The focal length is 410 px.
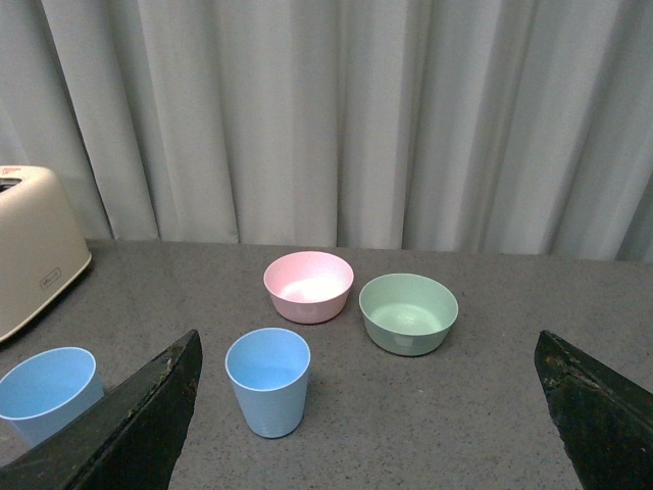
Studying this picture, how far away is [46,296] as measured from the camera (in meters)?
0.538

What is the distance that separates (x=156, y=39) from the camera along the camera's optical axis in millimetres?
527

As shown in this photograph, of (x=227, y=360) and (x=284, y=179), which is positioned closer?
(x=227, y=360)

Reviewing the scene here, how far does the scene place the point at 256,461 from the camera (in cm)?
36.6

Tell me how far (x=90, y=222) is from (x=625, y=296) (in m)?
0.857

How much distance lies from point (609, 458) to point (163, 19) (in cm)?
61.4

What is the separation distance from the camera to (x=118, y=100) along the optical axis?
0.584 metres

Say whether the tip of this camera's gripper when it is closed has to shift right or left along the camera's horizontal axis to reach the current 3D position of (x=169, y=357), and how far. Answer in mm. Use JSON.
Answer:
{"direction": "left", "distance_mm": 41}

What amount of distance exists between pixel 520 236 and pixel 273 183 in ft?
1.399

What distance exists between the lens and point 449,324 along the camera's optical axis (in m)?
0.454

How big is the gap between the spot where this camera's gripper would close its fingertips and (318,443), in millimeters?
324

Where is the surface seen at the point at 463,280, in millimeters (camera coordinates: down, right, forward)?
(46, 207, 615)

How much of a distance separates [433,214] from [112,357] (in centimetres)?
51.9

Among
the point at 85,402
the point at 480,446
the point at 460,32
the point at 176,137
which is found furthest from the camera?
the point at 176,137

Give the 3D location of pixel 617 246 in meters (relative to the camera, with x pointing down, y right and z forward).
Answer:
(-0.006, 0.480, 0.665)

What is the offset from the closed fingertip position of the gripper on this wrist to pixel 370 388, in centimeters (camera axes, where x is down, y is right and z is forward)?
(12.7, 3.9, 33.7)

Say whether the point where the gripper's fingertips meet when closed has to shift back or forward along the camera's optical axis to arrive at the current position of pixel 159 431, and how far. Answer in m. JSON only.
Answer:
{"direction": "back", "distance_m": 0.022}

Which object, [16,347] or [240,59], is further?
[240,59]

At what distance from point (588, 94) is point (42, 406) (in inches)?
29.05

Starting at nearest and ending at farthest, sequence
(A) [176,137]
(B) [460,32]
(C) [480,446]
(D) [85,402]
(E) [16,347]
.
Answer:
(D) [85,402] < (C) [480,446] < (E) [16,347] < (B) [460,32] < (A) [176,137]

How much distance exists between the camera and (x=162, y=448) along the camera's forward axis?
8.1 cm

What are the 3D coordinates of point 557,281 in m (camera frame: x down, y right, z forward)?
(0.048, 0.350, 0.613)

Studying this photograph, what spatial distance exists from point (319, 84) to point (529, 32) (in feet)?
0.973

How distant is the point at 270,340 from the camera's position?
0.404m

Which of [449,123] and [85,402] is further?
[449,123]

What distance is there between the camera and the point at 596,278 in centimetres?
61.8

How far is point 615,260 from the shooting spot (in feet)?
2.176
